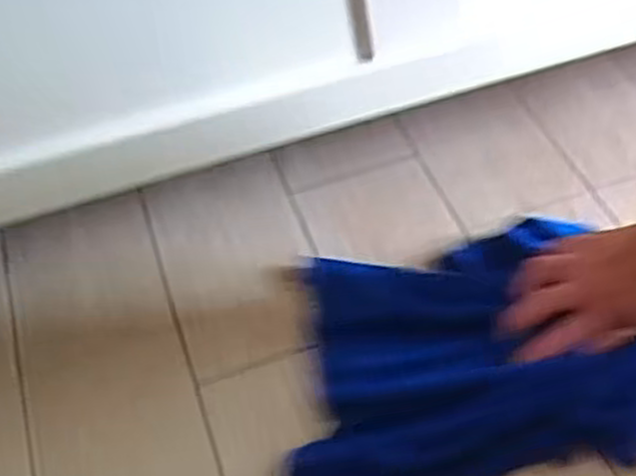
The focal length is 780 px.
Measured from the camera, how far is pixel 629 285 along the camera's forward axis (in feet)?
1.696

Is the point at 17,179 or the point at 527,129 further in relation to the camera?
the point at 527,129

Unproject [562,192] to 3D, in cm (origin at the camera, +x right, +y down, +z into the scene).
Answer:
(21.5, -4.1, 67.4)

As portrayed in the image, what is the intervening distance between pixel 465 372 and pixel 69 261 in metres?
0.335

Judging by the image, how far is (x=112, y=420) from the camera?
58.6 centimetres

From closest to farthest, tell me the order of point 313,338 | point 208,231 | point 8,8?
1. point 8,8
2. point 313,338
3. point 208,231

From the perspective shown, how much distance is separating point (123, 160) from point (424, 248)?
0.778ft

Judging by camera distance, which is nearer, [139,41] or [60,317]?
[139,41]

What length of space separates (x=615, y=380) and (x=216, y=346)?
299 millimetres

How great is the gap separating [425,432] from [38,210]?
28.9 centimetres

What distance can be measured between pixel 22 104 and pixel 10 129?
18mm

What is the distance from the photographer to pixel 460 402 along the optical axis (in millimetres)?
516

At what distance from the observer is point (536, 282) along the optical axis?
552 mm

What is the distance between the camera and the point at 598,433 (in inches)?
19.14

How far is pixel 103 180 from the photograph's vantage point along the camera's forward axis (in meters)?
0.556

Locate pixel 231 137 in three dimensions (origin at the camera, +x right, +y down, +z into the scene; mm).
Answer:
(-52, -64, 559)

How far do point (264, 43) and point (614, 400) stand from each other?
326mm

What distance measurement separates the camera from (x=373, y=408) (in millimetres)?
530

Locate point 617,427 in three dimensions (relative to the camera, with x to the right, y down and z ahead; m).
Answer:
(0.199, 0.125, 0.485)

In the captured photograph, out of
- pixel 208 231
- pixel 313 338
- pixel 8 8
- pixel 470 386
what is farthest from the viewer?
pixel 208 231

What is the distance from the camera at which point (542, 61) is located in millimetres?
595

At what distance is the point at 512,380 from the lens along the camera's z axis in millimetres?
518

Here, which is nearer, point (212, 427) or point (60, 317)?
point (212, 427)
